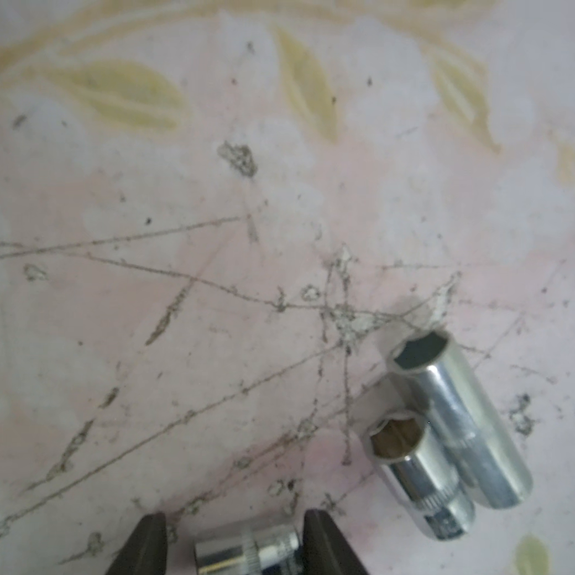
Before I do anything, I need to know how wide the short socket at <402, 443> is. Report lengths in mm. 16
